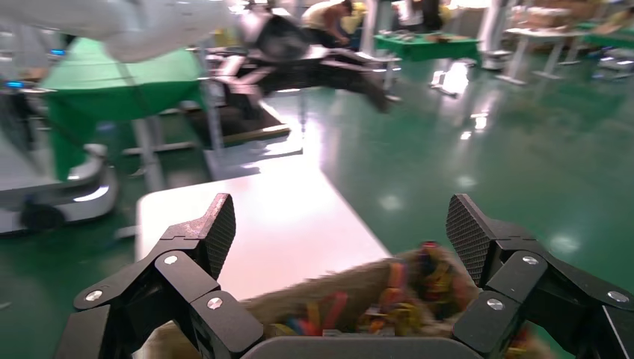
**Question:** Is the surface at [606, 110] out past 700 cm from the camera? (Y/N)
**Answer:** N

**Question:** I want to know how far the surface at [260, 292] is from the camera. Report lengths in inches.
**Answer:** about 28.6 in

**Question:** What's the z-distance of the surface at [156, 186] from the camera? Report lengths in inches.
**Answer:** about 63.7 in

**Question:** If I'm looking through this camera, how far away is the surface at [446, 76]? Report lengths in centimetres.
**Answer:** about 448.9 cm

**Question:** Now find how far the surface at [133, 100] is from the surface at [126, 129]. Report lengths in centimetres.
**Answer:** about 204.4 cm

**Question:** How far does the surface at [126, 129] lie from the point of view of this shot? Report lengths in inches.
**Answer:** about 120.7 in

